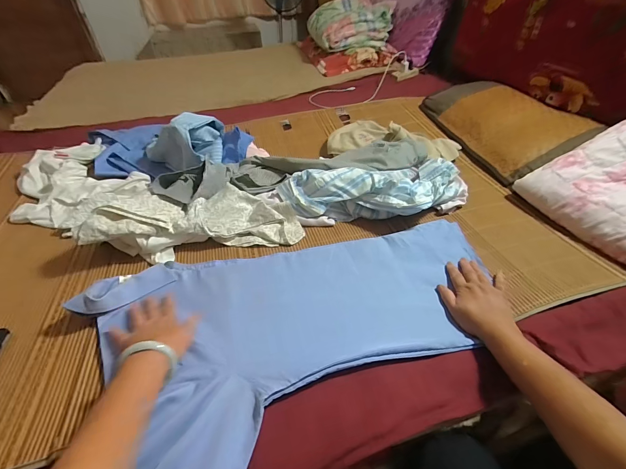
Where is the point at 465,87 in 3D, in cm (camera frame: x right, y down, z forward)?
(58.1, -56.0, 118.1)

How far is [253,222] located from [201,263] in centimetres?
15.4

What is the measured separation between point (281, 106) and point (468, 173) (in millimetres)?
830

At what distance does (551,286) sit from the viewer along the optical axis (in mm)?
576

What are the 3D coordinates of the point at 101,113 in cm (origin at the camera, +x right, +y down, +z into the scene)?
(-96.8, -55.2, 142.0)

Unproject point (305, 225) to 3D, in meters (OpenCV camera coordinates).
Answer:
(-0.018, -0.021, 0.744)

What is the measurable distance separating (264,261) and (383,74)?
125.9cm

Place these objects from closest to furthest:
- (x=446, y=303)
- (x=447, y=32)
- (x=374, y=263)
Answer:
(x=446, y=303)
(x=374, y=263)
(x=447, y=32)

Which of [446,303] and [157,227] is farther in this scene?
[157,227]

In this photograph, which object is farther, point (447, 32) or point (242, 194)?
point (447, 32)

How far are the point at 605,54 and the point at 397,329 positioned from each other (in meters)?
1.066

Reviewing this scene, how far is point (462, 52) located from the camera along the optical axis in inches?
53.29

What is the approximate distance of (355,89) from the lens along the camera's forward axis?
1.484 m

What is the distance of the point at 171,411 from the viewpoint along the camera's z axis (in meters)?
0.426

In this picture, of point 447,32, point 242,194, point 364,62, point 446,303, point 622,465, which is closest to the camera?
point 622,465

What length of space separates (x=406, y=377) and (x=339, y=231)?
36.9cm

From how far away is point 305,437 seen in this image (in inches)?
17.32

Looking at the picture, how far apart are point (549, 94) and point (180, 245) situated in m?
1.252

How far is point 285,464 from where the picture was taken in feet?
1.385

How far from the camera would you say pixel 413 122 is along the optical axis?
1168 millimetres

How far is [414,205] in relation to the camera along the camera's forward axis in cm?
68.2

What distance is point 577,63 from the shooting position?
92.2 cm

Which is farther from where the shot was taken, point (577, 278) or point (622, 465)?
point (577, 278)
